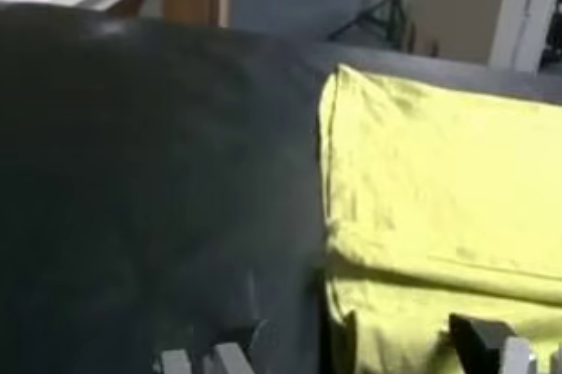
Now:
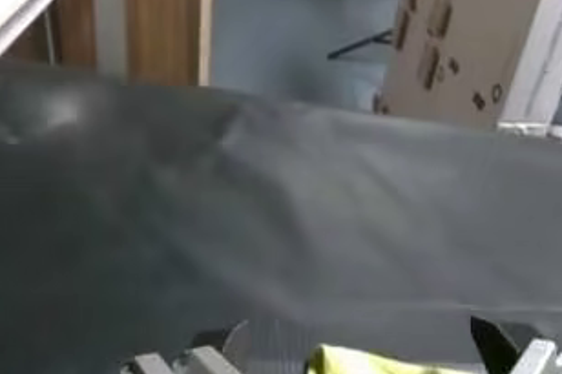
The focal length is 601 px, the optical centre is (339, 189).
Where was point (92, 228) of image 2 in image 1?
[123, 69]
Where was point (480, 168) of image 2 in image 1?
[373, 65]
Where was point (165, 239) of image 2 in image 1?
[164, 75]
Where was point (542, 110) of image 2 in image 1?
hidden
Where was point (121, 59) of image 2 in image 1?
hidden
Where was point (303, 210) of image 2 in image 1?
[249, 72]
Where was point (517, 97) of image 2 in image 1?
hidden
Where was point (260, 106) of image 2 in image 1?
[233, 35]
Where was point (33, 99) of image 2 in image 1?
[93, 25]
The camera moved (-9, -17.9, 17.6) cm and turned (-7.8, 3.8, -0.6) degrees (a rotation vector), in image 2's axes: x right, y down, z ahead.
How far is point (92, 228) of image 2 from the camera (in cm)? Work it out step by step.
Match in image 1: (123, 69)
Lens distortion: small
With the camera's turn undone = (123, 69) rotated by (7.8, -3.8, 0.6) degrees = (69, -26)
Shift in y = -26 - 228 = -254 px
Pixels from centre = -26 - 189 = -215 px
Depth = (focal length * move down - pixels from centre * move ahead) / shift = (601 * (-17.9) - (-215) * 17.6) / (-254) = (-10757.9 - (-3784)) / (-254) = -6973.9 / (-254) = 27.5 cm
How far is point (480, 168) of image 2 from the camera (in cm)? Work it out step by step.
Match in image 1: (373, 65)
Lens distortion: small
With the camera's turn undone = (373, 65) rotated by (7.8, -3.8, 0.6) degrees = (335, -23)
Shift in y = -23 - 168 = -191 px
Pixels from centre = -23 - 189 = -212 px
Depth = (focal length * move down - pixels from centre * move ahead) / shift = (601 * (-17.9) - (-212) * 17.6) / (-191) = (-10757.9 - (-3731.2)) / (-191) = -7026.7 / (-191) = 36.8 cm
